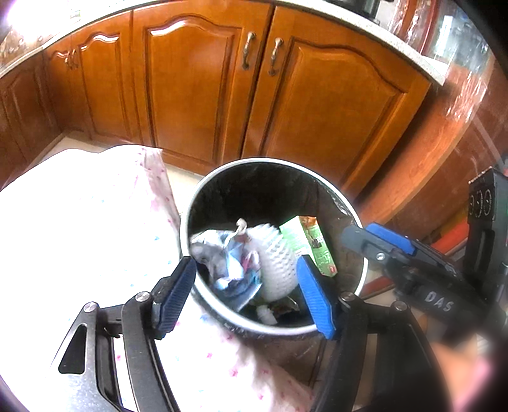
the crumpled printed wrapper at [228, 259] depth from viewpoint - 15.9 centimetres
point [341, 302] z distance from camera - 7.0 centimetres
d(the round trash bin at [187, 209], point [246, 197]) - 10.5 centimetres
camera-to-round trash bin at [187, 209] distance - 17.4 centimetres
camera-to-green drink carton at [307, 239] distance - 21.2 centimetres
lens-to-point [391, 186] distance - 51.5 centimetres
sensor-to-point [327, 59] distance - 34.1 centimetres
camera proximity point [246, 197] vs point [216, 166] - Point [246, 197]
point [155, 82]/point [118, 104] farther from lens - Point [118, 104]
